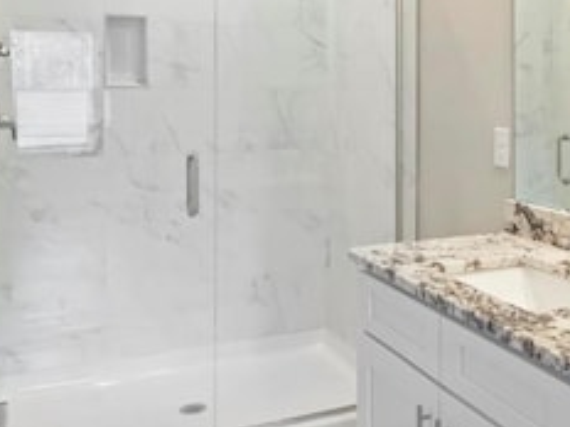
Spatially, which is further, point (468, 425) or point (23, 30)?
point (23, 30)

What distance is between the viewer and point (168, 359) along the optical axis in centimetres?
340

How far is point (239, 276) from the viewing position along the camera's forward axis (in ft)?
11.4

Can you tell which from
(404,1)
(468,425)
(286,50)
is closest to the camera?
(468,425)

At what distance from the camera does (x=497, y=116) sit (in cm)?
224

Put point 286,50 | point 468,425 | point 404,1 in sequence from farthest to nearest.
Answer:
point 286,50 > point 404,1 > point 468,425

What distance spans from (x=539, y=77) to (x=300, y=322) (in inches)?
73.5

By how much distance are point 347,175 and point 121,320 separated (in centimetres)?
113

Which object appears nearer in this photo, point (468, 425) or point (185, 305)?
point (468, 425)

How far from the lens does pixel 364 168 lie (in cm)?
318

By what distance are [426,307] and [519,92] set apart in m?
0.84

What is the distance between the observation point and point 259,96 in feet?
10.7

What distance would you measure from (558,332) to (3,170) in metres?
2.30

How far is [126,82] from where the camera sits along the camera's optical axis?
10.2 ft

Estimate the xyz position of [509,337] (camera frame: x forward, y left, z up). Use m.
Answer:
(1.32, -0.41, -0.22)

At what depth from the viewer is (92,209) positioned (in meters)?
3.23

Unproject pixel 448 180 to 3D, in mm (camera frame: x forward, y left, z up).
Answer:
(2573, -587, 120)

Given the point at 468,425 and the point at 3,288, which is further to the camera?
the point at 3,288

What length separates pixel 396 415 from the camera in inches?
70.9

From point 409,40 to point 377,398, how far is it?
143 centimetres

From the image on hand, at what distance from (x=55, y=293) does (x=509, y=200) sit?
1.95 metres

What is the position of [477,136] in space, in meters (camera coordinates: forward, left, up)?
(2.36, -0.64, 0.26)

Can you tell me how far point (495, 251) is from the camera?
1.99 metres
